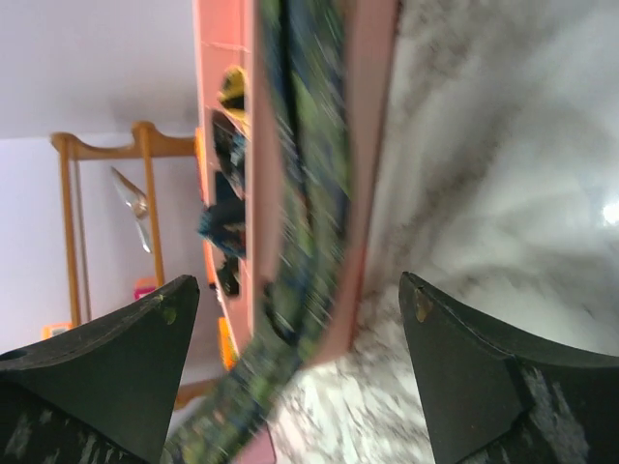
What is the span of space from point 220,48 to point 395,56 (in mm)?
221

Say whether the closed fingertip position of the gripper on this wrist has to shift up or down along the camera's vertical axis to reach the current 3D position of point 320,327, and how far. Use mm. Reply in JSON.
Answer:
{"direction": "down", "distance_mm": 23}

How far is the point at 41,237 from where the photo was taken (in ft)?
2.447

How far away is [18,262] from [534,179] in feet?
2.893

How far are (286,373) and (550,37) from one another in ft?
0.568

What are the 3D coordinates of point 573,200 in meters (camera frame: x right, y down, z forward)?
(0.088, -0.011, 0.127)

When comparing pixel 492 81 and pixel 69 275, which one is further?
pixel 69 275

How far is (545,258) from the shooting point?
5.48 inches

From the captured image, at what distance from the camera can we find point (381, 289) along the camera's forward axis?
25.5 cm

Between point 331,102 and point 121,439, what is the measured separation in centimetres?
12.6

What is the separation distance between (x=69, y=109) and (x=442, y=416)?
0.781m

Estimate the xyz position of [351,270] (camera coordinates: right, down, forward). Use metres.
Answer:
(0.028, 0.026, 0.270)

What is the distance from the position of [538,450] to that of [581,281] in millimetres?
85

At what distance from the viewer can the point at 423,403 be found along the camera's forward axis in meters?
0.123

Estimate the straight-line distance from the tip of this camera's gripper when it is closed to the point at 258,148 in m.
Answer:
0.083

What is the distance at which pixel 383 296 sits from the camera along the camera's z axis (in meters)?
0.253

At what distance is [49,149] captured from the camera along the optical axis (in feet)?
2.523

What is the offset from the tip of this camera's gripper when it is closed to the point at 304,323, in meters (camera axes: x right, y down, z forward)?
(0.002, 0.021, 0.024)

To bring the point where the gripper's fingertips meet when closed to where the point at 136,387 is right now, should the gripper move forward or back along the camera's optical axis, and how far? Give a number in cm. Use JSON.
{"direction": "back", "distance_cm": 5.0}

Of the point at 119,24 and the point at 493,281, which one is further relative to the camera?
the point at 119,24

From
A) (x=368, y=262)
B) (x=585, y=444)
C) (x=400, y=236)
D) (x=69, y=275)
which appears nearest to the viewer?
(x=585, y=444)

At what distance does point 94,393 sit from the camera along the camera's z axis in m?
0.080

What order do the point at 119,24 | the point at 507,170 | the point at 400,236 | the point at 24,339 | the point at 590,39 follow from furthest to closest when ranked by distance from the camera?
the point at 24,339, the point at 119,24, the point at 400,236, the point at 507,170, the point at 590,39

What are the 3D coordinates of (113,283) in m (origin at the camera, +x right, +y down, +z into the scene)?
(-0.411, 0.103, 0.781)

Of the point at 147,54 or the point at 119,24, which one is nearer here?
the point at 119,24

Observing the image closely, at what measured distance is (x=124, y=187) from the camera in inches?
27.36

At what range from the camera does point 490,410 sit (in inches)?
3.01
